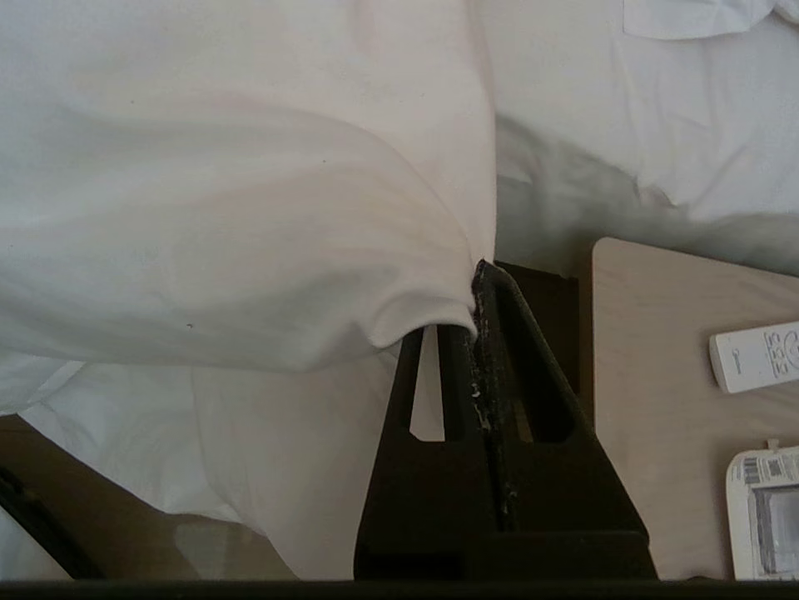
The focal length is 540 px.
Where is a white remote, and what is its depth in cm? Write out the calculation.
Pixel: (771, 355)
Edges: (784, 323), (795, 379)
Size in the image = √((795 - 784)² + (379 - 323)²) = 57 px
Real size ≈ 5.0 cm
Depth = focal length · real size / size in the image = 540 · 5.0 / 57 = 47.4 cm
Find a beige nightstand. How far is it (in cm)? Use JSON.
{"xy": [672, 297], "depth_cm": 46.5}
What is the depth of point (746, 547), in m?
0.414
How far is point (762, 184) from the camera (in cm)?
45.8
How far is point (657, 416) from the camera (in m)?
0.429
